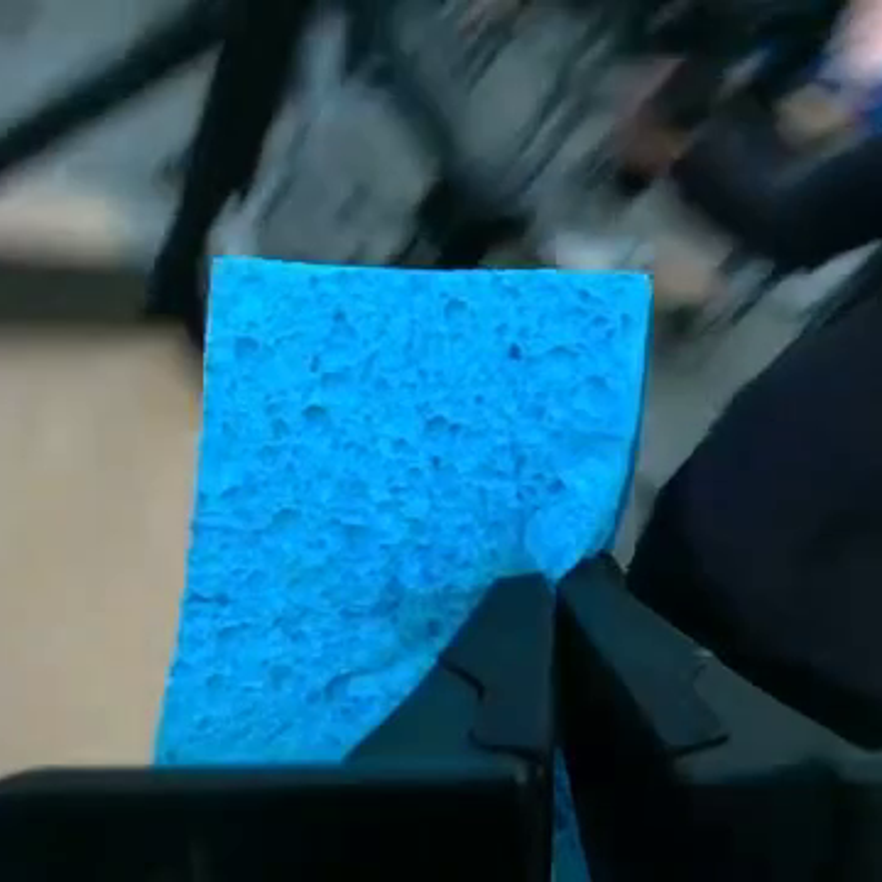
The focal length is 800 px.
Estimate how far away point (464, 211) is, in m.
0.639
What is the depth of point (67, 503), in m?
0.405
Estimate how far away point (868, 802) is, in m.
0.035
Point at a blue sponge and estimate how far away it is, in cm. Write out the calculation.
Position in the image: (422, 395)
Endpoints: (196, 495), (607, 542)
Apparent size = sqrt((607 - 196)^2 + (542 - 495)^2) = 414 px
True size ≈ 5.2 cm
Depth = focal length * true size / apparent size = 800 * 5.2 / 414 = 10.0 cm
